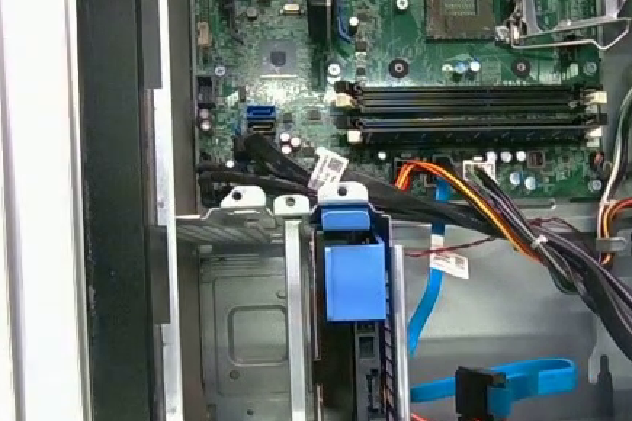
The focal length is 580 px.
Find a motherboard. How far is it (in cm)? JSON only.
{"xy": [352, 35], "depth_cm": 34.3}
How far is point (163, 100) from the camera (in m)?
0.187
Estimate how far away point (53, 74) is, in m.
0.177
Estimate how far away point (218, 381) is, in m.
0.348
